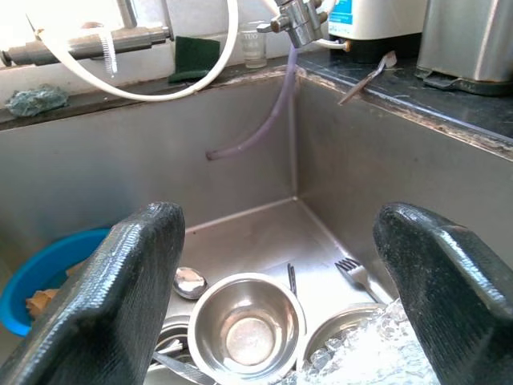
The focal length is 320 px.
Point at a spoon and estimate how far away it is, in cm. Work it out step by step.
Location: (189, 284)
Opposite edges: (182, 297), (196, 270)
Span in the image = √((196 - 182)² + (297 - 270)²) = 30 px
Actual span ≈ 4.0 cm
Distance from the camera = focal length · actual span / span in the image = 320 · 4.0 / 30 = 42.7 cm
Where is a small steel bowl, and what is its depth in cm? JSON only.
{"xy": [246, 325], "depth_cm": 38.6}
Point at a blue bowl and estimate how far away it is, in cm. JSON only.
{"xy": [43, 272], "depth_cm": 42.6}
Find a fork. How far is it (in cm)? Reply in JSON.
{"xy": [351, 269], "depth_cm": 42.7}
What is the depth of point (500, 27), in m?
0.265
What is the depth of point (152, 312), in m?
0.075
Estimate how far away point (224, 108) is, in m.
0.462
